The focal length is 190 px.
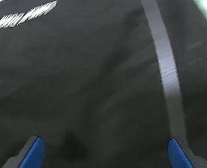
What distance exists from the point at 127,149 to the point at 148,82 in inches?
2.81

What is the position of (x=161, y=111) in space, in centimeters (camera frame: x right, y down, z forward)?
(5.6, 2.6, 17.5)

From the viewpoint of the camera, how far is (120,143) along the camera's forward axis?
17.2 centimetres

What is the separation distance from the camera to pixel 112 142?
175mm

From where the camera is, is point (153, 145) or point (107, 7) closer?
point (153, 145)

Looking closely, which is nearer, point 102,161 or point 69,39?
point 102,161

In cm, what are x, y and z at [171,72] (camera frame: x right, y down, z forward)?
(7.1, -1.2, 18.9)

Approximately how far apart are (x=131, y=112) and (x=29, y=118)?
4.43 inches

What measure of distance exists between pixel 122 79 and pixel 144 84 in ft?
0.08

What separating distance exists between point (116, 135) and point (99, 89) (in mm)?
51

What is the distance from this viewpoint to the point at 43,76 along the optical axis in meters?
0.21

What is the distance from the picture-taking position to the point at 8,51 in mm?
226

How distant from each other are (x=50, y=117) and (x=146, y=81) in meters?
0.11

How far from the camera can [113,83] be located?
19.9 cm

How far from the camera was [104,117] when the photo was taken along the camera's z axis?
186 mm

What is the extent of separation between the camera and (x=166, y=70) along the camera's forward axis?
19.1 cm

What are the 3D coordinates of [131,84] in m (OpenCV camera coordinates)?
(0.029, 0.000, 0.194)

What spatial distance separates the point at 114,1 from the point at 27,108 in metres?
0.18

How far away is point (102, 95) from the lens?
19.6 centimetres

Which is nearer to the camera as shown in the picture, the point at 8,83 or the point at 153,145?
the point at 153,145

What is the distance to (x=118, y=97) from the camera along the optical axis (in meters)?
0.19
